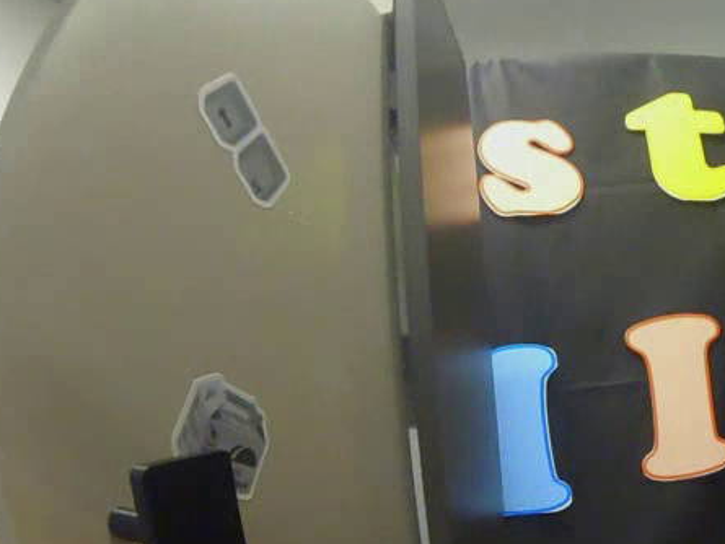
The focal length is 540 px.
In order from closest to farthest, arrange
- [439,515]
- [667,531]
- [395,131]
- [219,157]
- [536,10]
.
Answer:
[219,157] → [439,515] → [395,131] → [667,531] → [536,10]

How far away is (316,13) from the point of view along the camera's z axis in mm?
284

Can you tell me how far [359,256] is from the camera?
0.281 metres

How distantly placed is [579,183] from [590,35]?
46.3 cm

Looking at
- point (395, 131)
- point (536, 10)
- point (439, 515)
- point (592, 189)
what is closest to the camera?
point (439, 515)

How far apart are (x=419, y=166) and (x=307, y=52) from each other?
11.4cm

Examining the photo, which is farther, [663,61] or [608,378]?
[663,61]

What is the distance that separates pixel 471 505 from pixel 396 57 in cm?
38.5

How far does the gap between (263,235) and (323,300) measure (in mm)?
51

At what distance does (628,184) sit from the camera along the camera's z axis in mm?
784

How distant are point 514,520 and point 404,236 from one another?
0.575m

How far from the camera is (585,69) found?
0.904 meters

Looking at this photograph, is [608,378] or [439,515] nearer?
[439,515]

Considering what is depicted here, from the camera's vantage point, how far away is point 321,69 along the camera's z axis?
0.279 meters

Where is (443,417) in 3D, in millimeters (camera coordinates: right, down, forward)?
(48, 99, 296)

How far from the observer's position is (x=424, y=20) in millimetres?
407

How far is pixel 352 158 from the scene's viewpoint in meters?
0.295

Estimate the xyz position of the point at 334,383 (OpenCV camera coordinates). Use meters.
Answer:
(-0.014, 0.058, 0.235)

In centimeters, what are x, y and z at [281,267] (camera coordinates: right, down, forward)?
(-3.4, -0.3, 21.7)

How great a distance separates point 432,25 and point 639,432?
666mm

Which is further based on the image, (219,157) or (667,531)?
(667,531)

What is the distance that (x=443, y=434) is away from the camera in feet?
0.951

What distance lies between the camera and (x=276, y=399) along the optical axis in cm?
19.5
